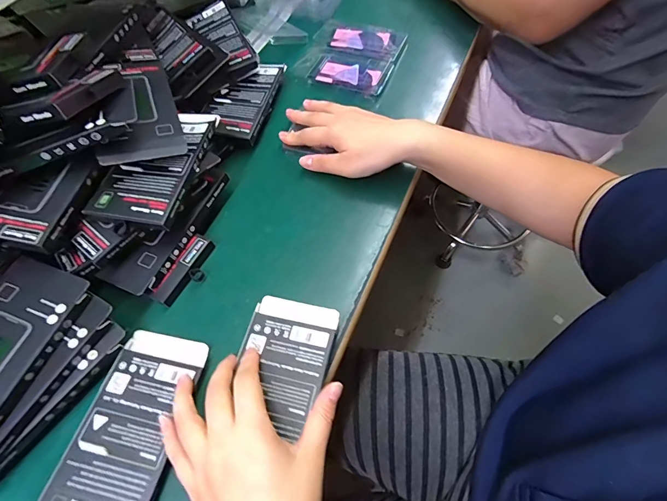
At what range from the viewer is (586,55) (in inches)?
19.65

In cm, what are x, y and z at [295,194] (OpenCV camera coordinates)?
(-4.3, -6.3, 40.2)

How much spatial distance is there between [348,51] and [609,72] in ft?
1.213

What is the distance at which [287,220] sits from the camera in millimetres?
385

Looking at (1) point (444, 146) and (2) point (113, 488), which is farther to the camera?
(1) point (444, 146)

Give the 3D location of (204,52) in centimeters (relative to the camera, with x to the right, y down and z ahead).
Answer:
(-14.9, -23.0, 41.4)

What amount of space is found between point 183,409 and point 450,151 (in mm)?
326

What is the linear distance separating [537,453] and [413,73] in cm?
46.2

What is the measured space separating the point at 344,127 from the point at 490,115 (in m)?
0.382

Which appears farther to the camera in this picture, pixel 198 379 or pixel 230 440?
pixel 198 379

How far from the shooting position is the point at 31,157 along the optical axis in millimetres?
295

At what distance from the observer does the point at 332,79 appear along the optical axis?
1.580ft

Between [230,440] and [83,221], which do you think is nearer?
[230,440]

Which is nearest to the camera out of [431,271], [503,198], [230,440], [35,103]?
[230,440]

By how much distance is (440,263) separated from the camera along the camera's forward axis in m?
1.087

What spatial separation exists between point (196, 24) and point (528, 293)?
1.021 m

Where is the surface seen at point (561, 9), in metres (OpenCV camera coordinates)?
(0.276, -0.292, 0.432)

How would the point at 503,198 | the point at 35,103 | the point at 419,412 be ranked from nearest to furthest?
1. the point at 35,103
2. the point at 503,198
3. the point at 419,412

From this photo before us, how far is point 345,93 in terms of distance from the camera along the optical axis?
47.2 centimetres

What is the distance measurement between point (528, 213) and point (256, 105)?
33.3 cm

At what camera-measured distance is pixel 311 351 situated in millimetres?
302

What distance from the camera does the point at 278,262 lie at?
36.0 centimetres

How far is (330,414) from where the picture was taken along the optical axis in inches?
10.65
